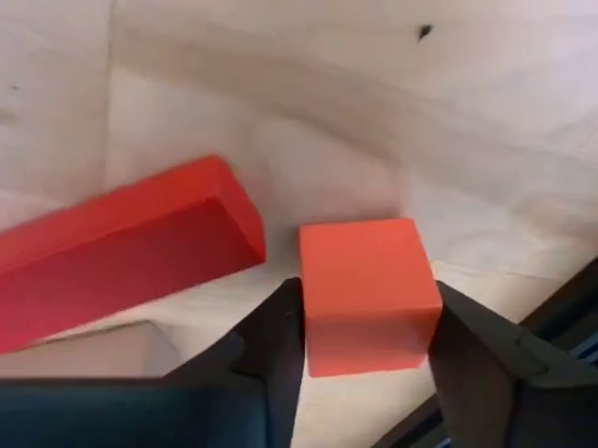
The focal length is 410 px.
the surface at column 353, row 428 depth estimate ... 8.9 in
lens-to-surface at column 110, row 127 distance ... 3.3 in
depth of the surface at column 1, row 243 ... 3.7 in
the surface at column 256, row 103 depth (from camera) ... 3.3 in
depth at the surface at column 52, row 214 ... 3.6 in
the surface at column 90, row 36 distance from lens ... 2.8 in
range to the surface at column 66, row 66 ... 2.9 in
